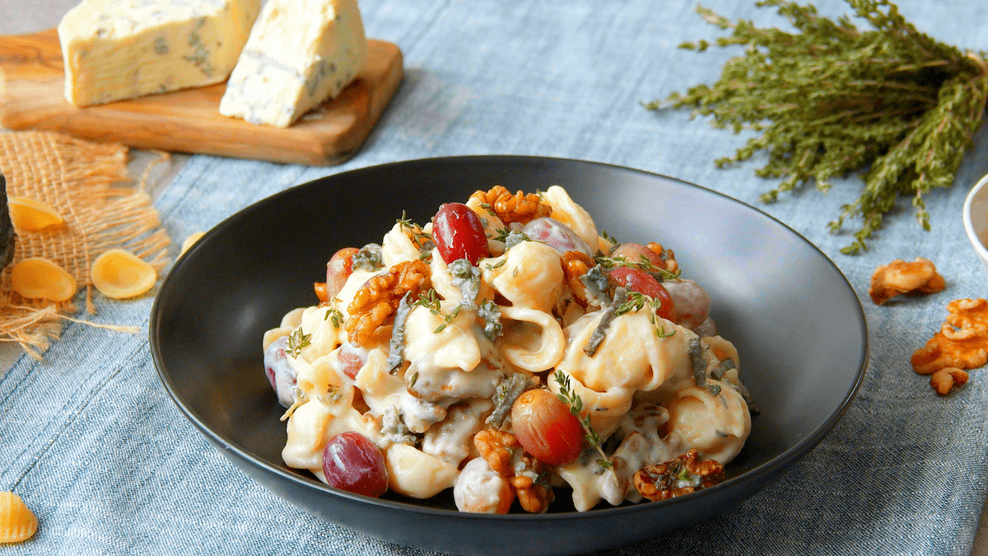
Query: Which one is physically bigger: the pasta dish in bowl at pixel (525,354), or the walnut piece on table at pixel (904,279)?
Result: the pasta dish in bowl
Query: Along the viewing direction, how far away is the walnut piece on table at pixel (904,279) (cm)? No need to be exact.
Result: 47 cm
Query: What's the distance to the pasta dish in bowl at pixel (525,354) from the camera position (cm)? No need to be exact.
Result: 37 cm
